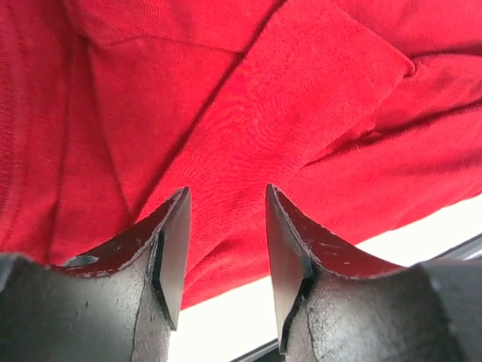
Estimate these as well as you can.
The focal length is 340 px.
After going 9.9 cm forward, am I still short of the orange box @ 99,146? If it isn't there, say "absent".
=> absent
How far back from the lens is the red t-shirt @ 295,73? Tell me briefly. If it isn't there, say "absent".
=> 19.3 cm from the camera.
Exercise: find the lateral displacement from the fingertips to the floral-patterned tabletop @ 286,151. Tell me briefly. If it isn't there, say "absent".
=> absent
